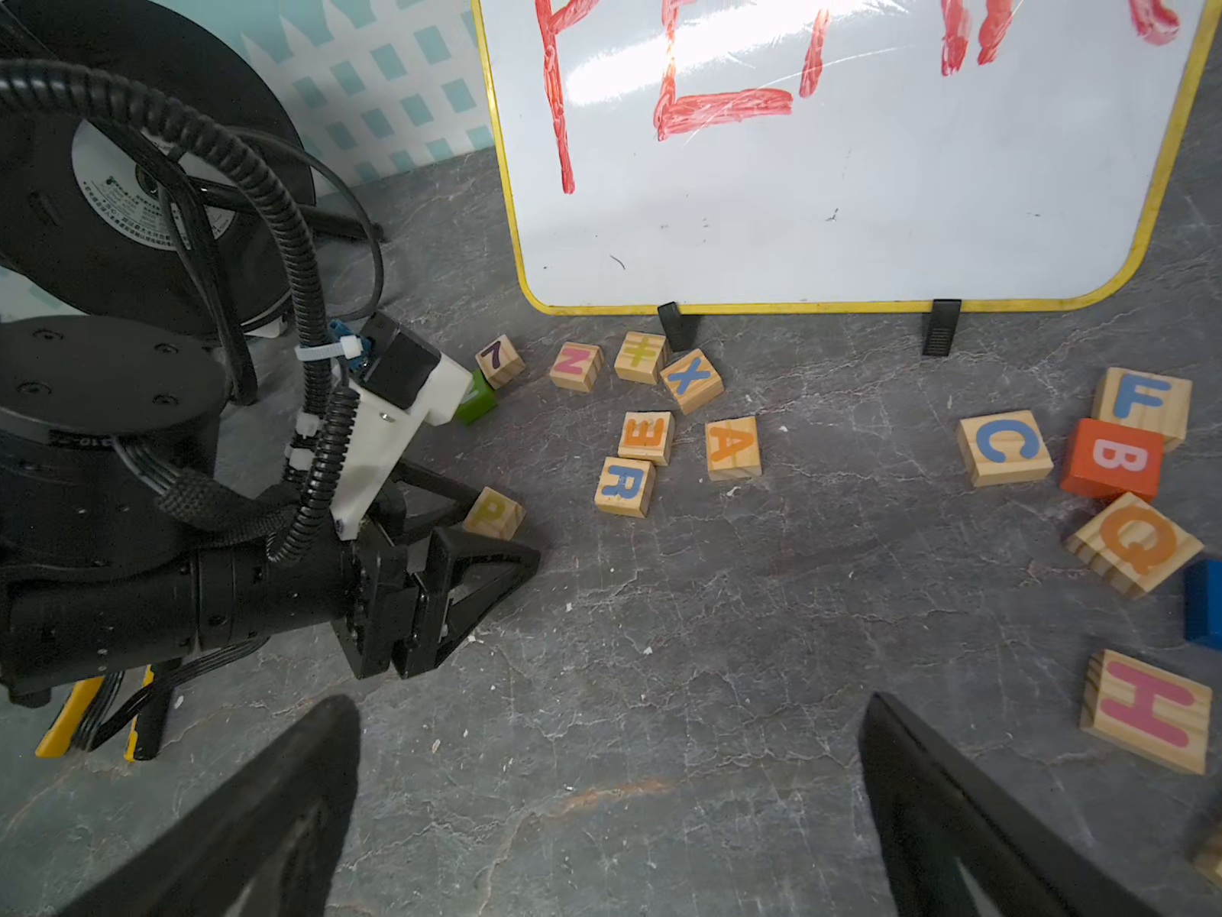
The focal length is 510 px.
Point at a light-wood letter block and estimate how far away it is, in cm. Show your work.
Pixel: (1001, 444)
Opposite edges: (1000, 414), (1010, 483)
Size in pixels = sqrt((1010 - 1000)**2 + (483 - 414)**2) = 70 px
True size ~ 3.2 cm
Depth = focal length * true size / size in pixels = 510 * 3.2 / 70 = 23.3 cm
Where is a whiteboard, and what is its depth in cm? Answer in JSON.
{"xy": [879, 166], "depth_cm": 26.8}
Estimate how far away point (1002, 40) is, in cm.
23.1
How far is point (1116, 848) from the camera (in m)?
0.186
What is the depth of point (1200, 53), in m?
0.209
